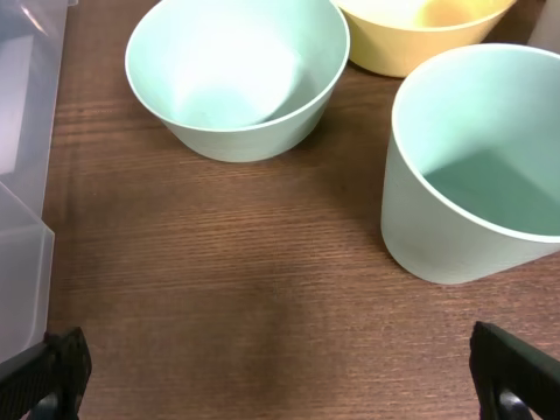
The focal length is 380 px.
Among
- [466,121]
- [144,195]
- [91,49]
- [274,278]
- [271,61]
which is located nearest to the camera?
[466,121]

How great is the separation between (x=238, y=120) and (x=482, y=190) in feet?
0.460

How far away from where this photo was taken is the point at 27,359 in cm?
7.4

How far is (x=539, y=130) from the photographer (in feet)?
0.493

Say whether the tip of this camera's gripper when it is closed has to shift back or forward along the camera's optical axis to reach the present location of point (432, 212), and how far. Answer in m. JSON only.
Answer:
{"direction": "forward", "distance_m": 0.025}

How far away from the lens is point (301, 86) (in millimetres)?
237

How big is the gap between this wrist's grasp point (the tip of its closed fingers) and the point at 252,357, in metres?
0.086

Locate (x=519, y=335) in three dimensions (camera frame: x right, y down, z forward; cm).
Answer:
(10.8, 5.6, 17.2)

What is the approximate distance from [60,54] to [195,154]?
0.142 meters

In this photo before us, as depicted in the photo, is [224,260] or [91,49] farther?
[91,49]

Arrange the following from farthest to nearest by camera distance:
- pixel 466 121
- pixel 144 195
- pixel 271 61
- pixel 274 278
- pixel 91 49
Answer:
pixel 91 49
pixel 271 61
pixel 144 195
pixel 274 278
pixel 466 121

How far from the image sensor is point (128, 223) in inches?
8.21

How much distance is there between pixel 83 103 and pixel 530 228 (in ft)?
0.878

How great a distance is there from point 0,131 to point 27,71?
0.055 meters

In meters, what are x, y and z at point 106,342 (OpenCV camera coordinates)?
(-0.084, 0.064, 0.181)

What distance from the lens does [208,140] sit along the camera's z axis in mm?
188

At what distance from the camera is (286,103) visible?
23.5 cm

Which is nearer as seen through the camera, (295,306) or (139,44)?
(295,306)

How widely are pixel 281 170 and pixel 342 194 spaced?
1.45 inches

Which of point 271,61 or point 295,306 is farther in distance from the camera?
point 271,61

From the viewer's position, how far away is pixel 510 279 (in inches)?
7.20

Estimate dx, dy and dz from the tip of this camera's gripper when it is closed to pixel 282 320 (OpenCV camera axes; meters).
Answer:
(0.004, 0.018, 0.086)

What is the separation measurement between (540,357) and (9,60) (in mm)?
288

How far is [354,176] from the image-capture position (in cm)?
21.3

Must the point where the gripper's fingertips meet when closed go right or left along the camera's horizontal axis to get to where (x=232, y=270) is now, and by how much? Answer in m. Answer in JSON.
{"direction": "left", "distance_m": 0.021}

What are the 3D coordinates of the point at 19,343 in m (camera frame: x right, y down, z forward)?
(-0.124, 0.064, 0.175)

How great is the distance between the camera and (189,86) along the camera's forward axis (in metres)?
0.243
